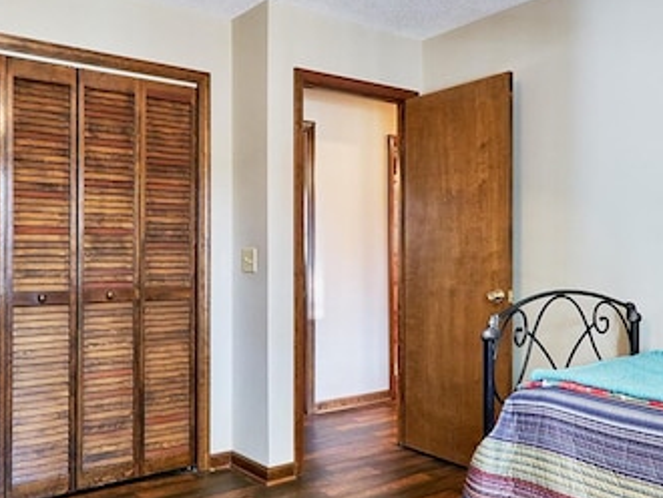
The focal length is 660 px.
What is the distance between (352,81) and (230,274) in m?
1.27

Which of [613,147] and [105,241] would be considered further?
[105,241]

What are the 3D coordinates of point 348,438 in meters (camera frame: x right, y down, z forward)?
(0.12, 1.19, 4.17)

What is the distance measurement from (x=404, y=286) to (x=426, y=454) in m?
0.99

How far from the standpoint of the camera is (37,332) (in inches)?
130

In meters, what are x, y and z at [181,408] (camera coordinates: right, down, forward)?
(-0.78, 0.85, 3.66)

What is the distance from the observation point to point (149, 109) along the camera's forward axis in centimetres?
359

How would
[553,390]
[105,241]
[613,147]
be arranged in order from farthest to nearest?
[105,241]
[613,147]
[553,390]

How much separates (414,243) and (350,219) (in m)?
1.19

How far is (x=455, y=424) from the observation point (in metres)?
3.56

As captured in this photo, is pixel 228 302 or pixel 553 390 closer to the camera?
pixel 553 390

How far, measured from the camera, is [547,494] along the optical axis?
76.2 inches

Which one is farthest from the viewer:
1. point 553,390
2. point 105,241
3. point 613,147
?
point 105,241

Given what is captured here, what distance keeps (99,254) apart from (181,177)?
0.58 m

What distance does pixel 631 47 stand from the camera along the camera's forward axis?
283 centimetres

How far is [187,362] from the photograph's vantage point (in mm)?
3685

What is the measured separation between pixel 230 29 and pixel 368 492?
2595 millimetres

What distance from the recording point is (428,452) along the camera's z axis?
148 inches

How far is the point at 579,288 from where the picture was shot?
305 cm

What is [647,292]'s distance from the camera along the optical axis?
2733 mm

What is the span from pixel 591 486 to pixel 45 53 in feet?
9.86

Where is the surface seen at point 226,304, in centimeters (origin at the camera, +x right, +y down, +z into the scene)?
(-56, 31, 379)

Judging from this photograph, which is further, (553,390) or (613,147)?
(613,147)
